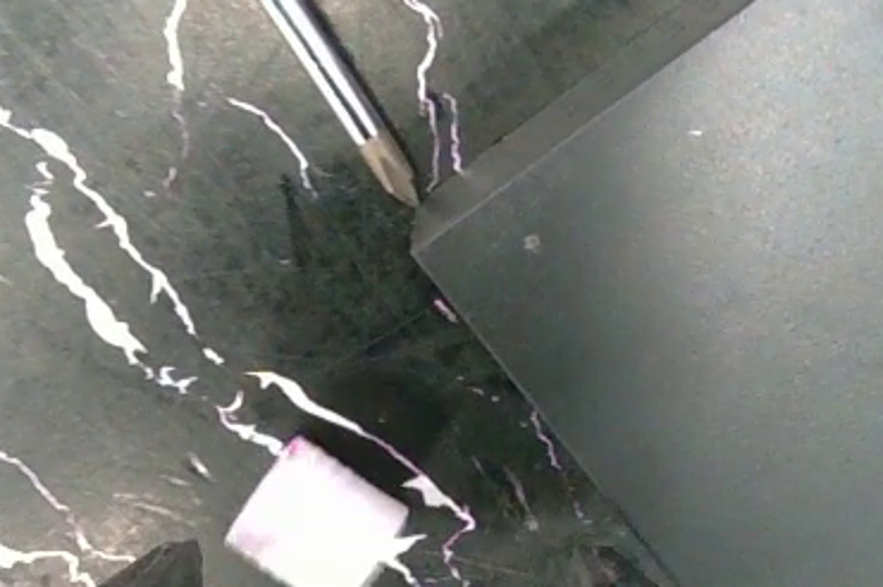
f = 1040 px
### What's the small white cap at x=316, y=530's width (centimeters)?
Just about 2.3 centimeters.

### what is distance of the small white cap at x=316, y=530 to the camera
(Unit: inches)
6.5 inches from the camera.

